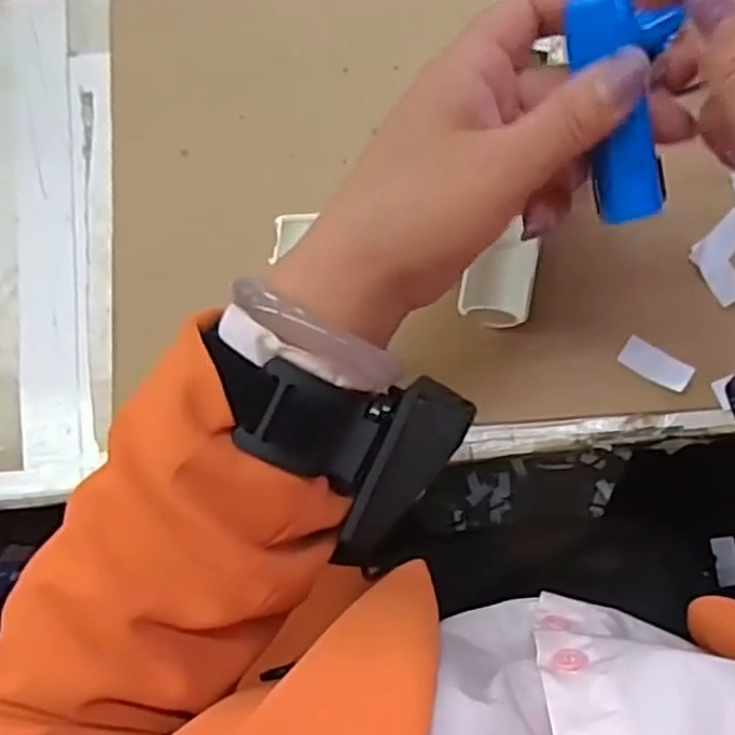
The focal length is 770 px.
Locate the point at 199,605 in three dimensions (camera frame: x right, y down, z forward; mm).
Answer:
(-59, 86, 272)

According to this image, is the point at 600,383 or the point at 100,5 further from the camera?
the point at 100,5

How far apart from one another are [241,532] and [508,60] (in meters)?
0.19

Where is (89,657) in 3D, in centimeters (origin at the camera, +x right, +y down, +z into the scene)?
(-9.5, 10.1, 26.6)

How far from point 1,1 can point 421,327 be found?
308mm

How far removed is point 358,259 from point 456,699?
0.480 ft

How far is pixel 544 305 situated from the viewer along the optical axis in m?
0.38

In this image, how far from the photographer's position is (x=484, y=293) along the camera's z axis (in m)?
0.36

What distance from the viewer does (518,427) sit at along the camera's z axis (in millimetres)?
375

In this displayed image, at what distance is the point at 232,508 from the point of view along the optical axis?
26.8cm

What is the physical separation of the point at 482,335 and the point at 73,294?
0.21m

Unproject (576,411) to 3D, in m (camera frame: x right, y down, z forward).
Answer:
(0.104, 0.022, 0.372)

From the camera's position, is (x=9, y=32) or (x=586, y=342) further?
(x=9, y=32)

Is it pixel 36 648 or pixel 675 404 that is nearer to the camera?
pixel 36 648

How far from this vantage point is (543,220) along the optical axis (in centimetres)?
29.1

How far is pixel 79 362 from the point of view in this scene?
1.356 feet

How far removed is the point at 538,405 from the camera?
1.231 feet

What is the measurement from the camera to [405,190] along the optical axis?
25.8 centimetres

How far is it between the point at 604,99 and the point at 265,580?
202mm

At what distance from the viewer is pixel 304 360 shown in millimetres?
271

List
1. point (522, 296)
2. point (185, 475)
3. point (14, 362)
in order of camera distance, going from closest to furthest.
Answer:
1. point (185, 475)
2. point (522, 296)
3. point (14, 362)

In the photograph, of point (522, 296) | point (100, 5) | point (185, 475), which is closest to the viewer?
point (185, 475)

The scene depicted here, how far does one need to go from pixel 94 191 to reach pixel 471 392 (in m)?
0.23
